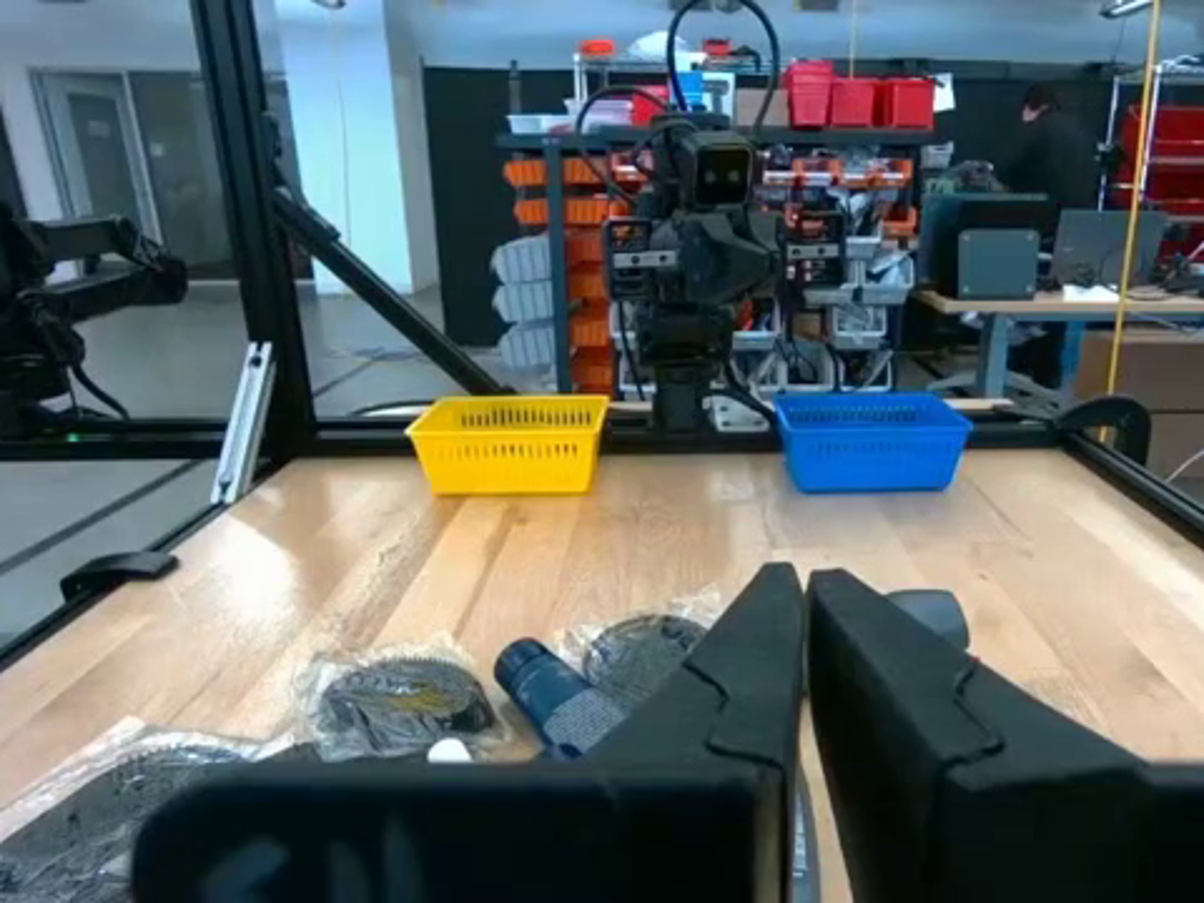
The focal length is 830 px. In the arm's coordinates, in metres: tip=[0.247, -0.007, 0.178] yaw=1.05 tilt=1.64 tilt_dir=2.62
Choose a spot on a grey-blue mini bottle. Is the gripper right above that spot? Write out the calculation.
Grey-blue mini bottle: at (553, 696)
Where the gripper would land: below the picture
Offset right in the picture ≈ -0.083 m
Offset up in the picture ≈ 0.225 m
Picture right, in the arm's axes = (cos(yaw), sin(yaw)) = (cos(1.05), sin(1.05)) = (0.498, 0.867)
Picture up, in the arm's axes = (-sin(yaw), cos(yaw)) = (-0.867, 0.498)
Move = offset right × picture right + offset up × picture up = -0.083 × (0.498, 0.867) + 0.225 × (-0.867, 0.498) = (-0.236, 0.040) m
Goal = tip + move = (0.247, -0.007) + (-0.236, 0.040) = (0.011, 0.033) m
Distance to move = √((-0.236)² + 0.040²) = 0.239 m
Lined up (within 0.02 m)? 0.239 ≥ 0.02, so no
